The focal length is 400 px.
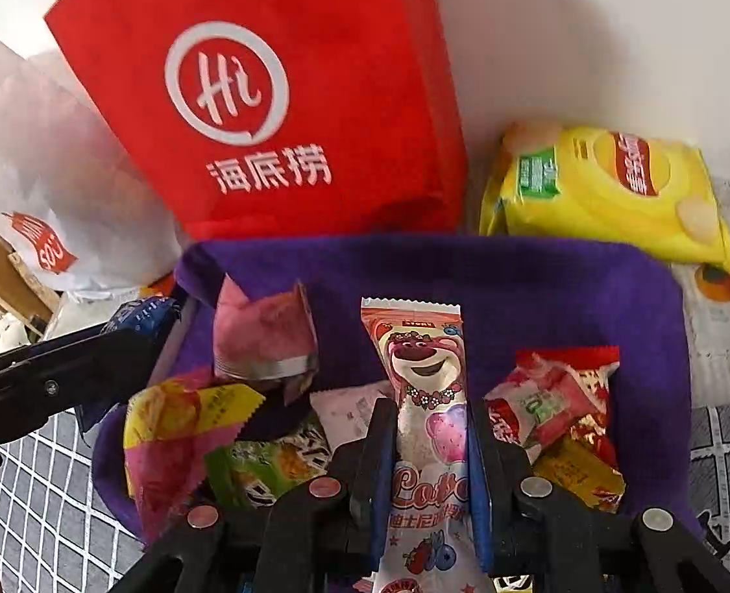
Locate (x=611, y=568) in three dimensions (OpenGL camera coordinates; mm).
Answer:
(46, -55, -54)

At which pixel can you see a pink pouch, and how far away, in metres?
(264, 335), 0.209 metres

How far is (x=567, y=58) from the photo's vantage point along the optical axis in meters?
0.23

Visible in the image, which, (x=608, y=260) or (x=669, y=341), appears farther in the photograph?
(x=608, y=260)

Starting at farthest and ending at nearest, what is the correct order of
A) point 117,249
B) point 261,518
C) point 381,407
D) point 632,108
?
point 117,249
point 632,108
point 381,407
point 261,518

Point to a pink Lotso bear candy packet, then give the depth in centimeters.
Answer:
(429, 439), 10.2 centimeters

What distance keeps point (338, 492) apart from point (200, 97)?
0.23 meters

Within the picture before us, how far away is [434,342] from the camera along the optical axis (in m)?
0.13

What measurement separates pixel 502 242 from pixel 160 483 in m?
0.23

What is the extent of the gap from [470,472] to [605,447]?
0.10m

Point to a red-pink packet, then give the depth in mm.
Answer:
(546, 400), 144 mm

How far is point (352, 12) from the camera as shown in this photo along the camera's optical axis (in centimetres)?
14.5

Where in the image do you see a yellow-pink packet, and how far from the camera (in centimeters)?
(176, 439), 17.3 centimeters

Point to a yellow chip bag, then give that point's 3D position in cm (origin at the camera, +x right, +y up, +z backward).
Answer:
(611,193), at (15.5, 6.9, -21.5)

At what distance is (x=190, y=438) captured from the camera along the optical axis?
17.8 centimetres

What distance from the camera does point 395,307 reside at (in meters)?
0.14

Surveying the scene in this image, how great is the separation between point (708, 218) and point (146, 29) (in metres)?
0.37

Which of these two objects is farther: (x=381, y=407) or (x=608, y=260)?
(x=608, y=260)

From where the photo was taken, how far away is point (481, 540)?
6.8cm

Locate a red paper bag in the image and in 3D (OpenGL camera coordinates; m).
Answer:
(267, 82), at (-0.056, 0.113, -0.189)

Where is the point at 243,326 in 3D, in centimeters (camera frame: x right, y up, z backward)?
(-6.7, -1.6, -21.2)

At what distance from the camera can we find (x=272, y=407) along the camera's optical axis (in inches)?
8.14

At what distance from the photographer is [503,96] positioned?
0.27 metres
